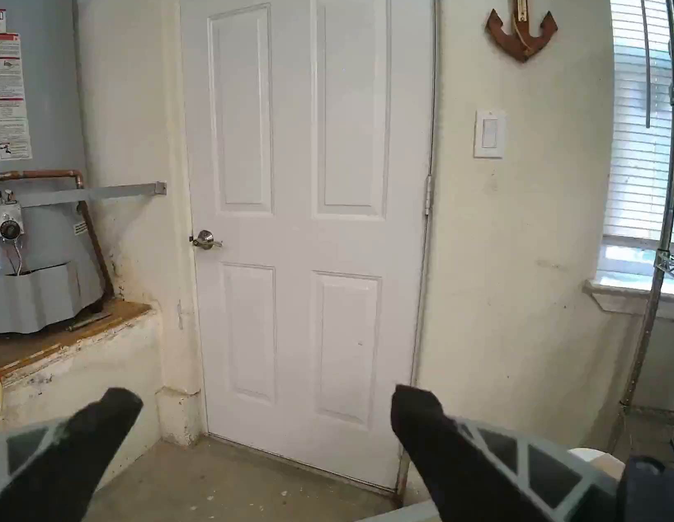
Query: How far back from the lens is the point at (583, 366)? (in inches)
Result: 41.5
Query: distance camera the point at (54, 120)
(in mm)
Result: 1141
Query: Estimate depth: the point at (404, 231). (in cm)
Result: 117.6
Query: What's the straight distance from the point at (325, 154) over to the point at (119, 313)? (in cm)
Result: 96.7
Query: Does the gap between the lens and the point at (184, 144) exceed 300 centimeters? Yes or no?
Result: No
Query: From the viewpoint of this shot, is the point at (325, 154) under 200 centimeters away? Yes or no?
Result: Yes
